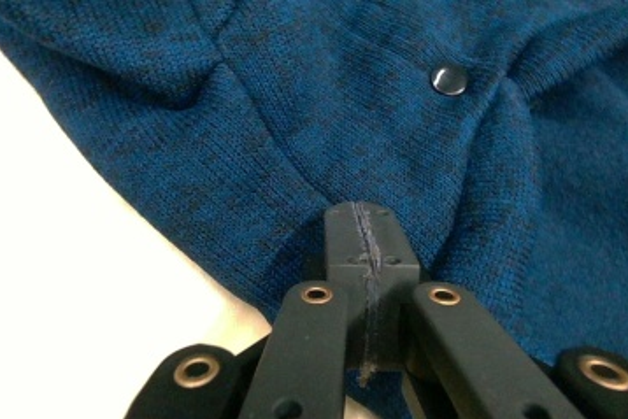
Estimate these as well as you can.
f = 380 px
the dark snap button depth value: 15 cm
